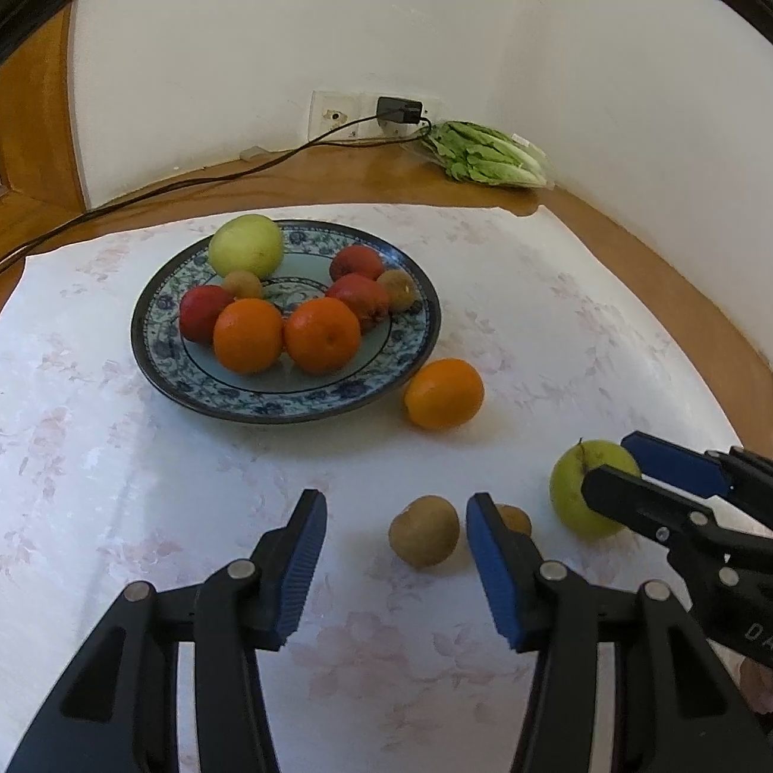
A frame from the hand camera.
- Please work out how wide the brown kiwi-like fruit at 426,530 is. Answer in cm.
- 2.7 cm.
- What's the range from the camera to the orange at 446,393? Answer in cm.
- 15.6 cm.
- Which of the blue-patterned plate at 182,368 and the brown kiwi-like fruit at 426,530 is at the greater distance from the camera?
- The blue-patterned plate.
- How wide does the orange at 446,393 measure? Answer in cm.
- 3.7 cm.
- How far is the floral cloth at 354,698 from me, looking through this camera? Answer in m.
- 0.100 m.
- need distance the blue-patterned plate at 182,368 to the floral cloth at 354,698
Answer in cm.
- 16.4 cm.
